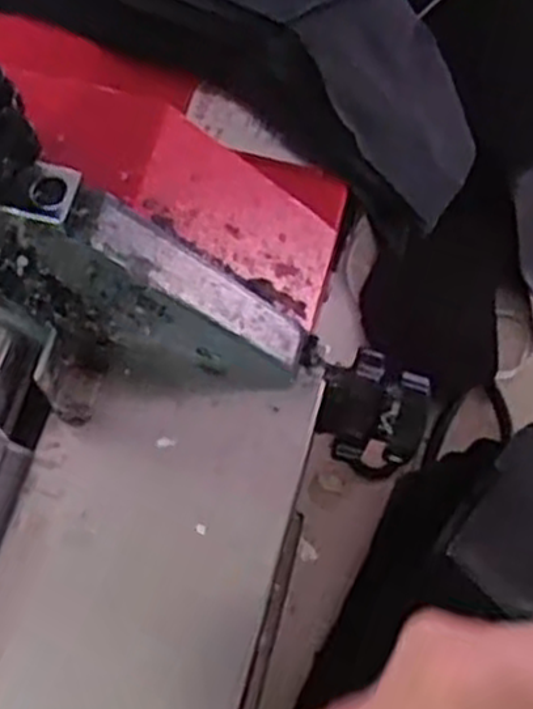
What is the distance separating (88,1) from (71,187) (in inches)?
6.11

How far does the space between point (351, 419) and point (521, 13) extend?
32.7cm

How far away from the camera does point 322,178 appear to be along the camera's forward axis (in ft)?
1.359

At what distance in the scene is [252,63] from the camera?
0.413 meters

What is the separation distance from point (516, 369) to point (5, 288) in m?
0.357

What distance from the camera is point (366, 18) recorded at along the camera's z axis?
419mm

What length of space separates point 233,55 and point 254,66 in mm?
11

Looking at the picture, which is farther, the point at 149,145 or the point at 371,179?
the point at 371,179

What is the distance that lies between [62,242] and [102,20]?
15.7cm

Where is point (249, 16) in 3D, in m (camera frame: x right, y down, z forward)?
(-0.007, -0.146, 0.410)

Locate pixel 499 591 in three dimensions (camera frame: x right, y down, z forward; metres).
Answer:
(0.120, 0.122, 0.517)

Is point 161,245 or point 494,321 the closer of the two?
point 161,245

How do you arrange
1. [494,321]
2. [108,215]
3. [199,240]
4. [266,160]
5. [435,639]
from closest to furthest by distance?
[435,639]
[108,215]
[199,240]
[266,160]
[494,321]

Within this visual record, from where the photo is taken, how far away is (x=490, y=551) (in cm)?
52.6

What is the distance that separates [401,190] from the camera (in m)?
0.423

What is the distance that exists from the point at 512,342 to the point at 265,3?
279 millimetres

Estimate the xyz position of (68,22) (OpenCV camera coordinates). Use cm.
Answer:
(-8.8, -14.8, 42.0)

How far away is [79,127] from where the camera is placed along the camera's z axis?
1.116 feet

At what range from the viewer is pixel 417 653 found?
27.5cm

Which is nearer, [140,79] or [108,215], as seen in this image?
[108,215]

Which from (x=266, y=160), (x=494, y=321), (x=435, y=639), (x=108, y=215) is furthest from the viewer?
(x=494, y=321)

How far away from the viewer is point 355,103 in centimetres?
40.4

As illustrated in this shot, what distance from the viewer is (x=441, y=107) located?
44.0 centimetres
